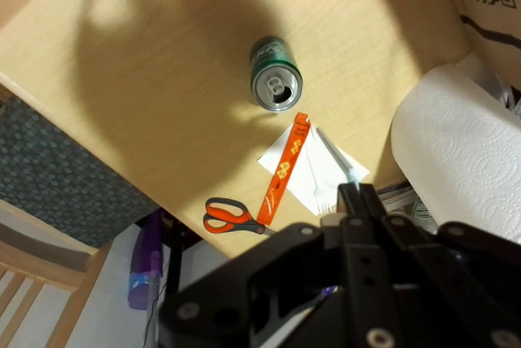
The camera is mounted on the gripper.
Carrying the green can at pixel (276, 83) to the paper towel roll at pixel (493, 178) means a horizontal move to the right in the frame.
In this photo, the way the paper towel roll at pixel (493, 178) must go, left or right, to reach the white napkin at pixel (302, 186) is left.
In this shot, the vertical image direction of the white napkin at pixel (302, 186) with respect to the green can at pixel (276, 83) is down.
Vertical direction in the photo, the paper towel roll at pixel (493, 178) to the green can at pixel (276, 83): up.
toward the white napkin at pixel (302, 186), the camera-relative depth direction for the green can at pixel (276, 83): farther
Against the paper towel roll at pixel (493, 178), in depth from the camera, the white napkin at pixel (302, 186) is farther.
